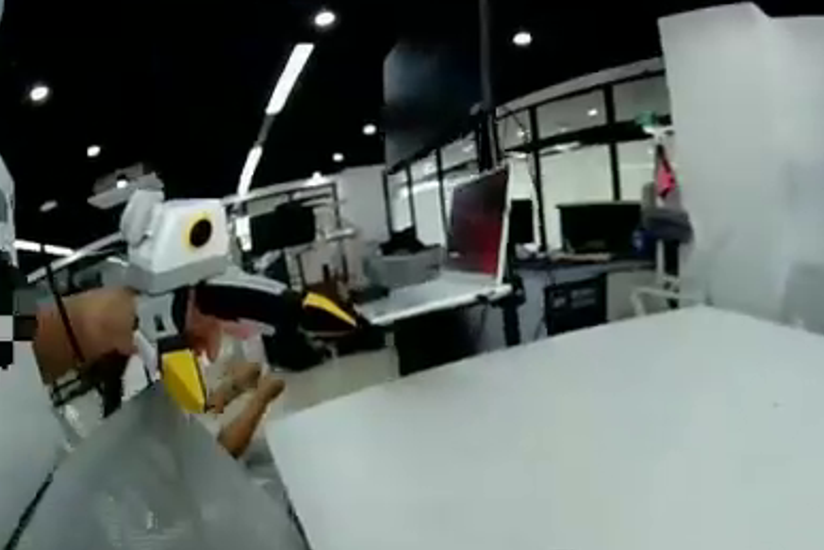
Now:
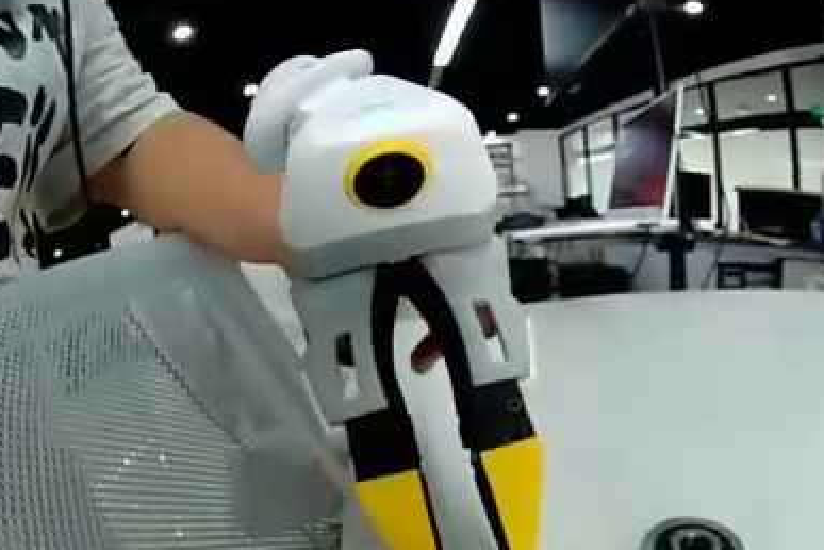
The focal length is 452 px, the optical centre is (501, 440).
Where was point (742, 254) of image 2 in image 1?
[566, 275]
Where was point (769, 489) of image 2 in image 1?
[602, 519]
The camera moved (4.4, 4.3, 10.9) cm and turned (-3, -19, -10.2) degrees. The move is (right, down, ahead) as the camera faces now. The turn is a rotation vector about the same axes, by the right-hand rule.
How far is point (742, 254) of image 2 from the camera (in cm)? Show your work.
In image 1: (566, 275)
Lens distortion: too large to triangulate
Depth by eye ~ 155.8 cm
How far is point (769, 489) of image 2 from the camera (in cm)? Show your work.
In image 1: (602, 519)
Lens distortion: too large to triangulate
Depth by eye ~ 19.3 cm
